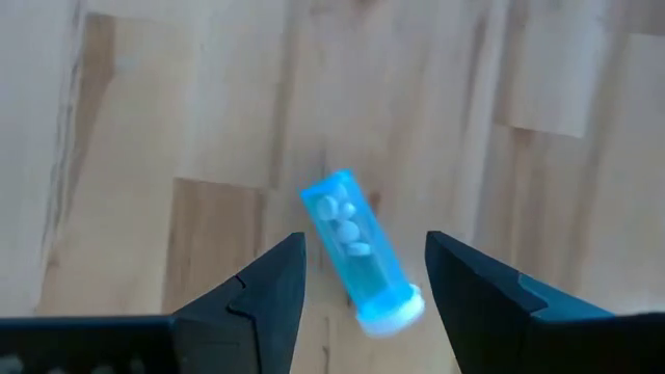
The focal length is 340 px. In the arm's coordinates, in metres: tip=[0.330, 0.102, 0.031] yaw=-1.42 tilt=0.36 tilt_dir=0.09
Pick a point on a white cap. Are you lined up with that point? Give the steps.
White cap: pixel (384, 326)
Spot straight below the gripper: (365, 235)
Error right in the image ≈ 0.007 m
Error up in the image ≈ -0.033 m
Image right, in the arm's axes = (cos(yaw), sin(yaw)) = (cos(-1.42), sin(-1.42)) = (0.150, -0.989)
Image up, in the arm's axes = (-sin(yaw), cos(yaw)) = (0.989, 0.150)
Move = error right · image right + error up · image up = 0.007 · (0.150, -0.989) + (-0.033) · (0.989, 0.150) = (-0.032, -0.012) m
Goal = tip + move = (0.330, 0.102) + (-0.032, -0.012) = (0.298, 0.090) m
Distance to move = √((-0.032)² + (-0.012)²) = 0.034 m
Lined up (within 0.02 m)? 0.034 ≥ 0.02, so no
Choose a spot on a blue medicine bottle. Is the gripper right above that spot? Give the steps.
Blue medicine bottle: pixel (389, 301)
Spot straight below the gripper: (365, 235)
Error right in the image ≈ 0.009 m
Error up in the image ≈ -0.024 m
Image right, in the arm's axes = (cos(yaw), sin(yaw)) = (cos(-1.42), sin(-1.42)) = (0.150, -0.989)
Image up, in the arm's axes = (-sin(yaw), cos(yaw)) = (0.989, 0.150)
Move = error right · image right + error up · image up = 0.009 · (0.150, -0.989) + (-0.024) · (0.989, 0.150) = (-0.022, -0.013) m
Goal = tip + move = (0.330, 0.102) + (-0.022, -0.013) = (0.308, 0.089) m
Distance to move = √((-0.022)² + (-0.013)²) = 0.026 m
Lined up (within 0.02 m)? 0.026 ≥ 0.02, so no
